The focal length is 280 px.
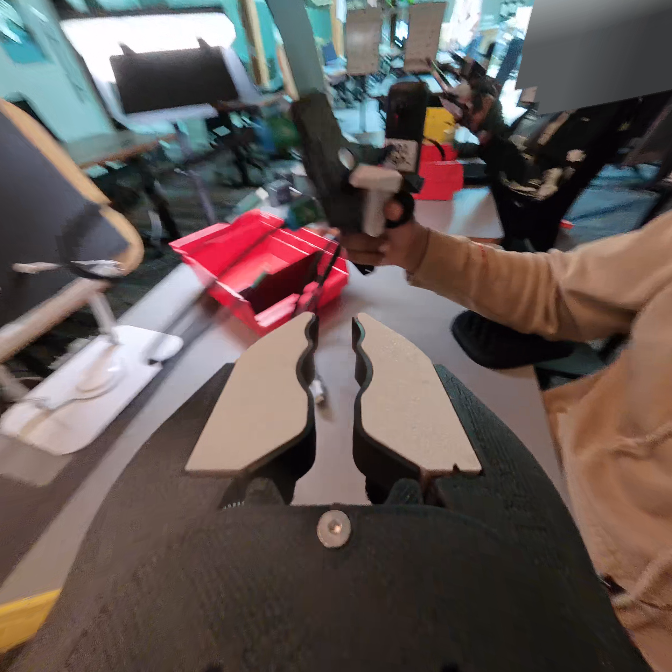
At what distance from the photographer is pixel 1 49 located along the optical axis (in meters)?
3.095

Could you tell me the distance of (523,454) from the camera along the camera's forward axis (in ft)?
0.219

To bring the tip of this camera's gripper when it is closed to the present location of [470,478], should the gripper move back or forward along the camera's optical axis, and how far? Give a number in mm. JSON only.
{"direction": "back", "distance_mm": 82}

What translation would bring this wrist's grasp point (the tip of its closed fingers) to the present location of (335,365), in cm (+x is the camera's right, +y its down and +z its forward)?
(0.0, 5.7, 31.1)

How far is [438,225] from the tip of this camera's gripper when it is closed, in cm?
71.2

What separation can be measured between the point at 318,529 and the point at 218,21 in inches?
24.63

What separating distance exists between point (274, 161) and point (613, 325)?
14.541 ft

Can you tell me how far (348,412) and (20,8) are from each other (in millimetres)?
5915

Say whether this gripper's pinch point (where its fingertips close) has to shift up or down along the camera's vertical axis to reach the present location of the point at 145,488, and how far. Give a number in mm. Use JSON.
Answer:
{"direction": "down", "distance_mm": 41}

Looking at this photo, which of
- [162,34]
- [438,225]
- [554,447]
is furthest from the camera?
[438,225]

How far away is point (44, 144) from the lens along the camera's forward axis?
1.206 feet

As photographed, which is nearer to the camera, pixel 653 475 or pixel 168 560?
pixel 168 560

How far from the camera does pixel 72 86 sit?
12.131 ft

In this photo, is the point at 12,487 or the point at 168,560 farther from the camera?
the point at 12,487

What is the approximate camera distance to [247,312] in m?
0.454

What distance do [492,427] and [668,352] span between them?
0.335m

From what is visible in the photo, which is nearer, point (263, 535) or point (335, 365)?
point (263, 535)

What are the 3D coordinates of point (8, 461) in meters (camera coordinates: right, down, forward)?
(-0.441, 0.169, 0.380)

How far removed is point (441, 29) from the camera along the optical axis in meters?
1.812

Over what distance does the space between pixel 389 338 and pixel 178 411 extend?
73mm

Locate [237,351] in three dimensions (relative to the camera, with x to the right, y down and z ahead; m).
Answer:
(-0.172, 0.028, 0.491)

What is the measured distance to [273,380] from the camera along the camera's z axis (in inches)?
3.44

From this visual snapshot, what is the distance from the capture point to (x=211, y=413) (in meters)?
0.076

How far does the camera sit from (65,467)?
369 millimetres

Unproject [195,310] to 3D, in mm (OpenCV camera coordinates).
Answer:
(-288, -51, 578)

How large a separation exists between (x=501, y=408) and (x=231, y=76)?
642 mm

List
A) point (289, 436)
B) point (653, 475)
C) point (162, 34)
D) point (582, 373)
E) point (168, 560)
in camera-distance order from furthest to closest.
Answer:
point (582, 373)
point (162, 34)
point (653, 475)
point (289, 436)
point (168, 560)
